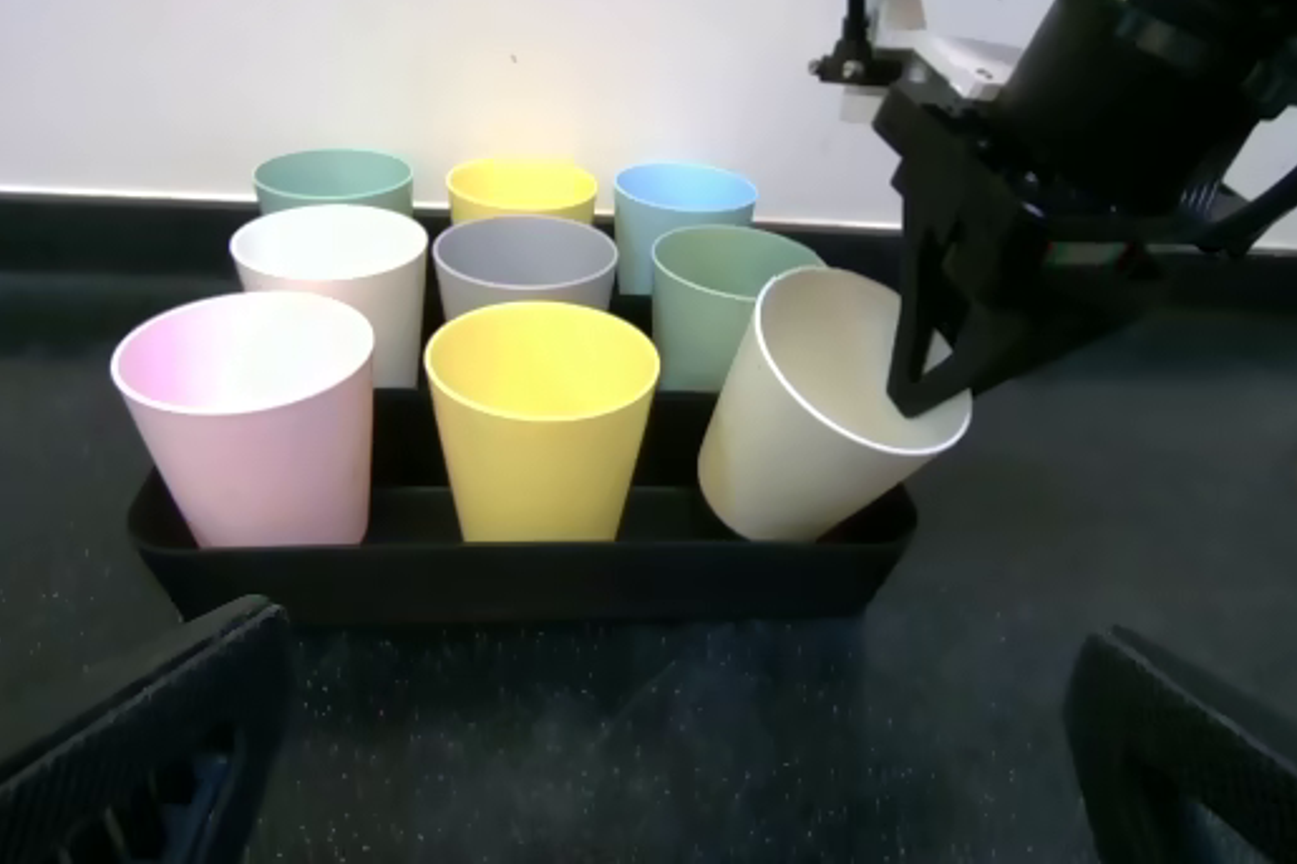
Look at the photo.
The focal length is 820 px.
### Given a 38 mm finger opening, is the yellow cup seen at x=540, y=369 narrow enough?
Nope

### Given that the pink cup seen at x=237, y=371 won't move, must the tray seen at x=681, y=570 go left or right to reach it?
Left

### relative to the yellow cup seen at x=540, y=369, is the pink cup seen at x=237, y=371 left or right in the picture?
Left

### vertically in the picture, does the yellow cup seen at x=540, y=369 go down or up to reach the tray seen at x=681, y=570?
Down

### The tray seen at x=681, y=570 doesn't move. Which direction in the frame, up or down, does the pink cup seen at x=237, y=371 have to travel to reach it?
Down

